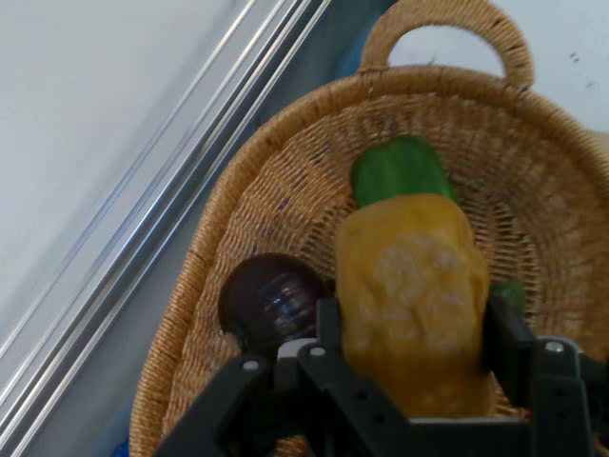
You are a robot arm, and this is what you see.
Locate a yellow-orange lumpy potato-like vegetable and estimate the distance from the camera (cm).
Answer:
(415, 306), 16.3cm
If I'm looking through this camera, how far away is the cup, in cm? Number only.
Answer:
No cup in this image
